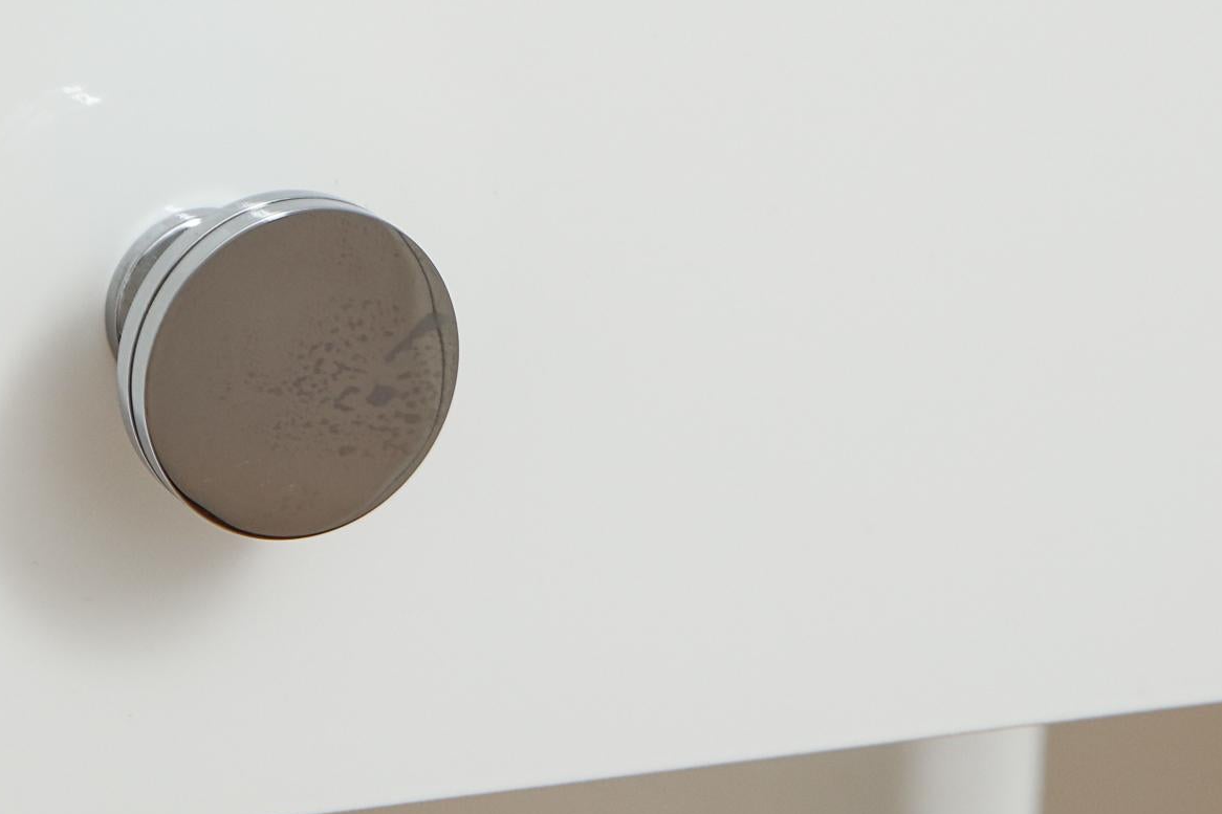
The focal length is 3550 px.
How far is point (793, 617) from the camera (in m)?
0.34
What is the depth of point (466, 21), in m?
0.32
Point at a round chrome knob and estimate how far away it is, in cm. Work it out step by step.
Location: (280, 361)
Edges: (126, 258), (421, 456)
Apparent size = √((421 − 126)² + (456 − 258)²) = 355 px
Actual size ≈ 3.0 cm
Distance = focal length × actual size ÷ apparent size = 3550 × 3.0 ÷ 355 = 30.0 cm
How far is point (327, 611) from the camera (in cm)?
32.8
